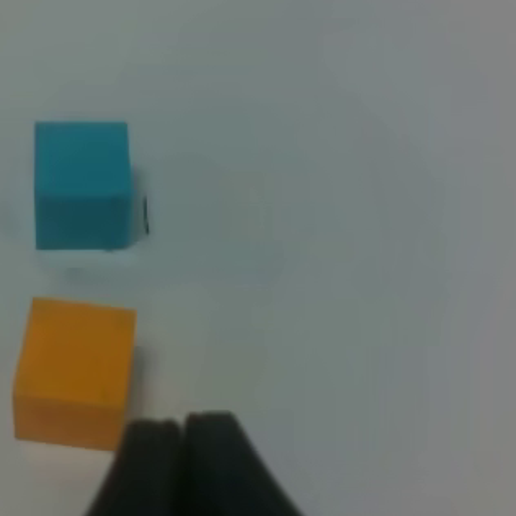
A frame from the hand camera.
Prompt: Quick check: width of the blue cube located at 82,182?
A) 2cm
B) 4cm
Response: B) 4cm

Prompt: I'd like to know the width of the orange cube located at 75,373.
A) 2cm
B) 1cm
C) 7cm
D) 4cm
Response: D) 4cm

